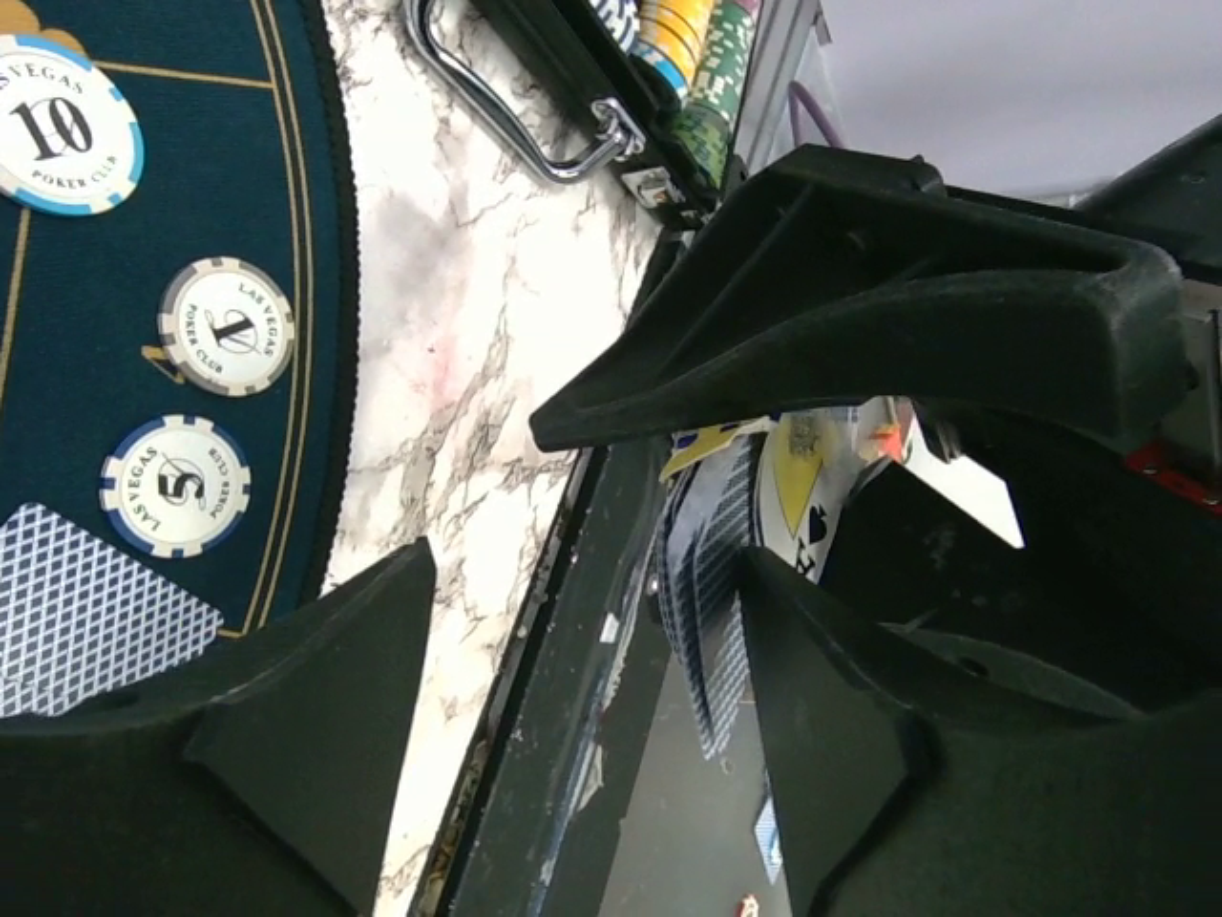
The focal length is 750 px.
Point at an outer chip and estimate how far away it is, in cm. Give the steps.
Pixel: (176, 478)
Endpoints: (125, 539), (229, 435)
Size in pixels = √((229 - 125)² + (539 - 435)²) = 147 px
True size ≈ 3.9 cm
Distance from the camera = focal length × true size / size in pixels = 750 × 3.9 / 147 = 19.9 cm
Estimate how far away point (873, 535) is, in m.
0.186
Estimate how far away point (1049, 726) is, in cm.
6.2
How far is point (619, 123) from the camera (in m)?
0.335
